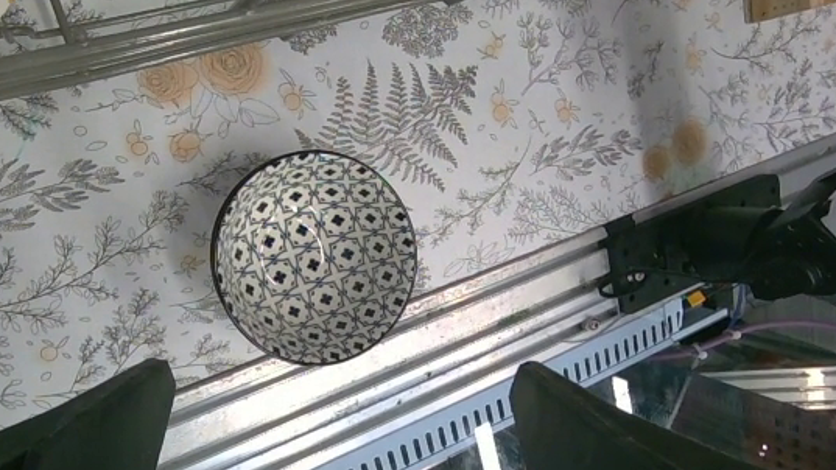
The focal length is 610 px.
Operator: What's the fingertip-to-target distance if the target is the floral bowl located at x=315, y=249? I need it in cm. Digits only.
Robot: 22.8
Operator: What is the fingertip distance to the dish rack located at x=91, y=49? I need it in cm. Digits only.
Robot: 13.5
